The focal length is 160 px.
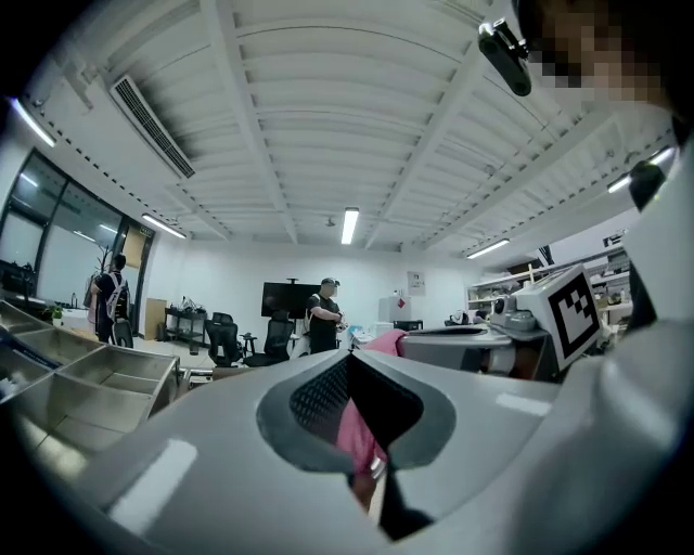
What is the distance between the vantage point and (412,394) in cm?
5.6

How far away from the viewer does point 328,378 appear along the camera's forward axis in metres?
0.075

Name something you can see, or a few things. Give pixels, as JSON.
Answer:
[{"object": "pink cloth", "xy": [386, 343]}]

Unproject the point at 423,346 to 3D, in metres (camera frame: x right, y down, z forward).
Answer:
(0.076, 0.090, 0.156)

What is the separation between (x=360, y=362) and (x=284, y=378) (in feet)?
0.146

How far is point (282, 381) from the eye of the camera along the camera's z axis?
0.202 ft

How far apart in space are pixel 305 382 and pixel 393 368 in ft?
0.145

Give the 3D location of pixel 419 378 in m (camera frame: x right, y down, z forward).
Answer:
(0.031, 0.054, 0.063)

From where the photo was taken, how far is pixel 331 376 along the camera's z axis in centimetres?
7.8

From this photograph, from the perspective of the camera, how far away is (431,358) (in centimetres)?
14.8

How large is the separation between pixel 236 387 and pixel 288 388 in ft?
0.078

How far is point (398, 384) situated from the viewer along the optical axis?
0.063 m

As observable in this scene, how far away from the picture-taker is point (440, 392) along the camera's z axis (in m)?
0.052

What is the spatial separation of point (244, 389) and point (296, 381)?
0.077ft

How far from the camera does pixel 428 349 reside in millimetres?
152
